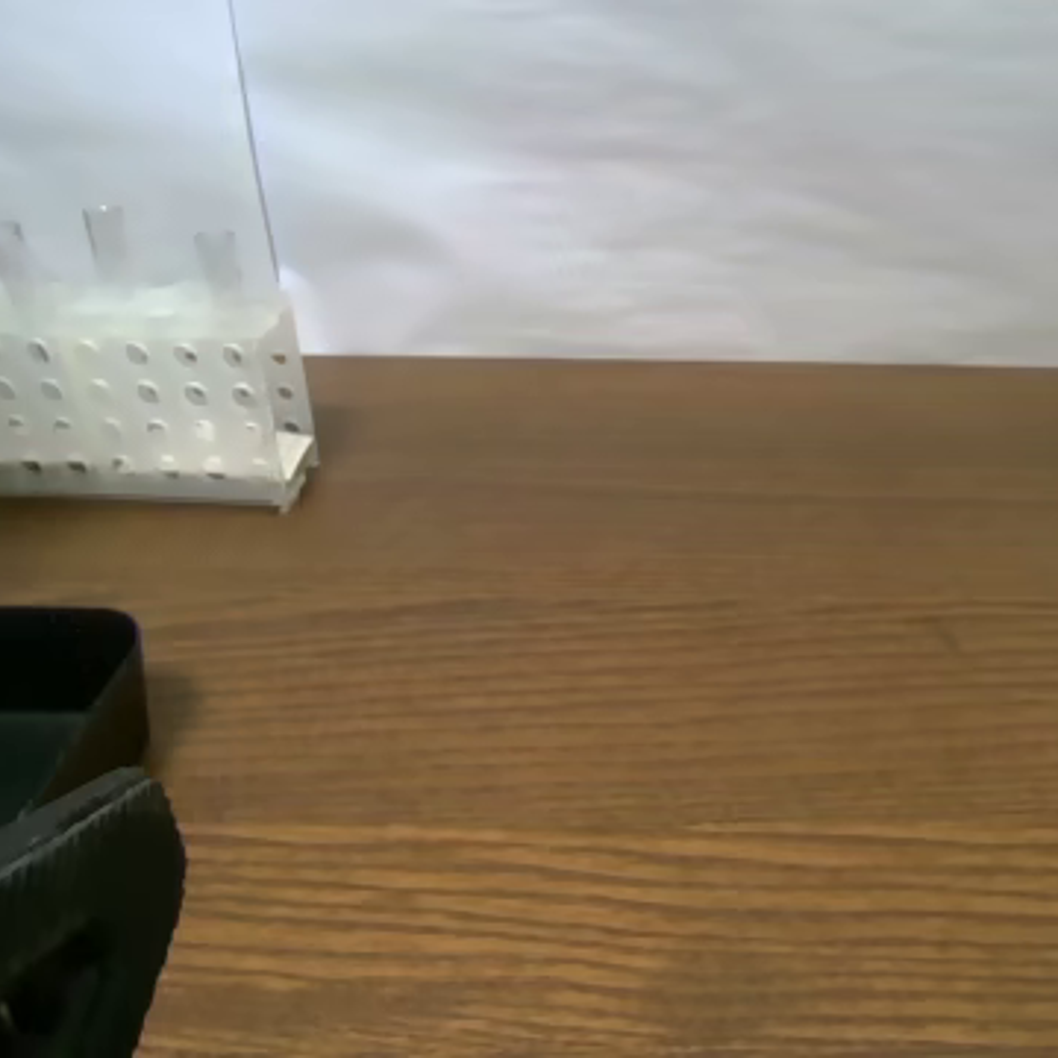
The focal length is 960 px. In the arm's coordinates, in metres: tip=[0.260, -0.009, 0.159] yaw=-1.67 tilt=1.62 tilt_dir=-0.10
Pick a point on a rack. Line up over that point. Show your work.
Rack: pixel (101, 407)
Spot straight below the gripper: below the picture
Error right in the picture ≈ -0.269 m
Error up in the picture ≈ 0.320 m
Picture right, in the arm's axes = (cos(yaw), sin(yaw)) = (cos(-1.67), sin(-1.67)) = (-0.099, -0.995)
Picture up, in the arm's axes = (-sin(yaw), cos(yaw)) = (0.995, -0.099)
Move = error right × picture right + error up × picture up = -0.269 × (-0.099, -0.995) + 0.320 × (0.995, -0.099) = (0.345, 0.236) m
Target = tip + move = (0.260, -0.009) + (0.345, 0.236) = (0.605, 0.227) m
Distance to move = √(0.345² + 0.236²) = 0.418 m
Lined up to begin with (within 0.02 m)? 0.418 ≥ 0.02, so no
